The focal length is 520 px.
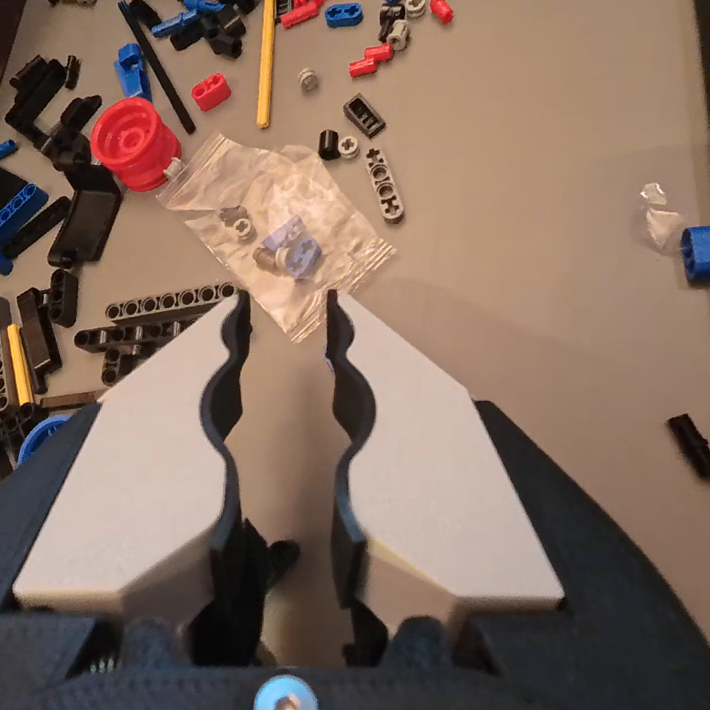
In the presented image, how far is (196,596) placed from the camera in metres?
0.069

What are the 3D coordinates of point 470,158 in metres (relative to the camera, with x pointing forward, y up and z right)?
(0.183, 0.067, 0.038)

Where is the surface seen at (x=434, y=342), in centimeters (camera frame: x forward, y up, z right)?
(16.9, 0.4, 2.4)

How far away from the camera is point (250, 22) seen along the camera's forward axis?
22.2cm

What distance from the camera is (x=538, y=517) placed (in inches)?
3.01

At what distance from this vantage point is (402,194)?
18.5cm

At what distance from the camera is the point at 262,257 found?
0.602 feet

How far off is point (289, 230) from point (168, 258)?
54 millimetres

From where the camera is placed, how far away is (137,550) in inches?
2.57

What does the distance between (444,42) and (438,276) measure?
0.310 feet

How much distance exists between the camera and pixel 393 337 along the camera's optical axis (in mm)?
114

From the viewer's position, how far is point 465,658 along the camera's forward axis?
0.065 m

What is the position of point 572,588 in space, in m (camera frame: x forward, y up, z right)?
(0.068, -0.029, 0.026)

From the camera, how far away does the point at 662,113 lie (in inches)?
6.85
